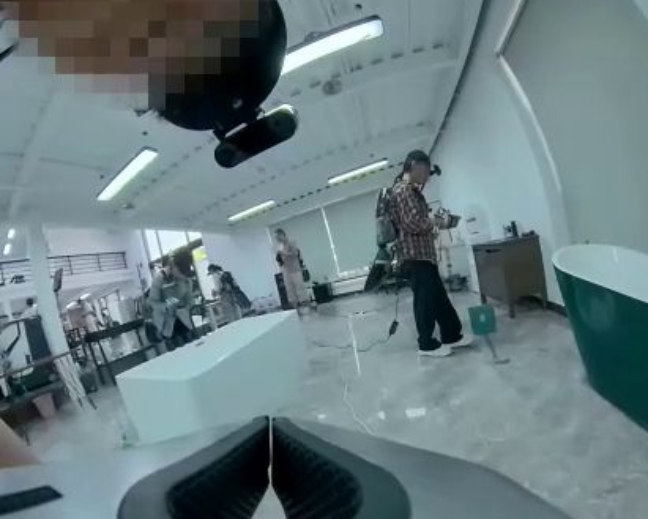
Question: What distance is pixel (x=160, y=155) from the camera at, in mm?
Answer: It's 2593 mm away.

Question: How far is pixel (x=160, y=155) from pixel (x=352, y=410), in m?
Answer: ~3.516 m

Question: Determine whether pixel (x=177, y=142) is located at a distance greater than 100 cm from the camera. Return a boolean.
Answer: true

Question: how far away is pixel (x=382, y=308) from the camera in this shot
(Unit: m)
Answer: 4.033 m.

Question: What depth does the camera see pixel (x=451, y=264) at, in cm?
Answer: I'd say 440.5 cm.

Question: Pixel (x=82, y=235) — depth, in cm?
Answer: Approximately 351.0 cm.

